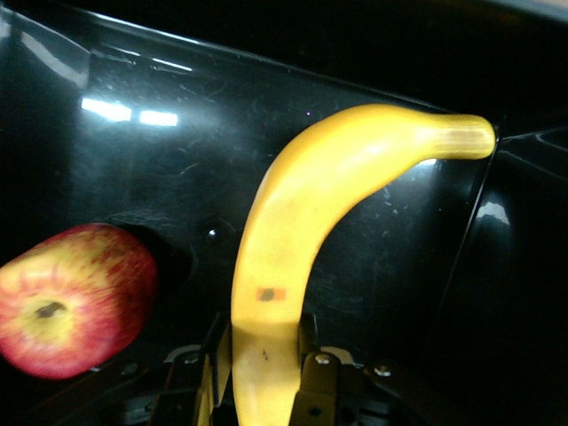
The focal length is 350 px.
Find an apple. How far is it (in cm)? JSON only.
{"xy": [77, 295], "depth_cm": 14.9}
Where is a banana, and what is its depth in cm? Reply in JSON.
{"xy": [359, 148], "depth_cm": 13.1}
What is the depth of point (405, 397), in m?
0.098
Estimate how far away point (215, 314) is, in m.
0.216
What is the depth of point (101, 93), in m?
0.200
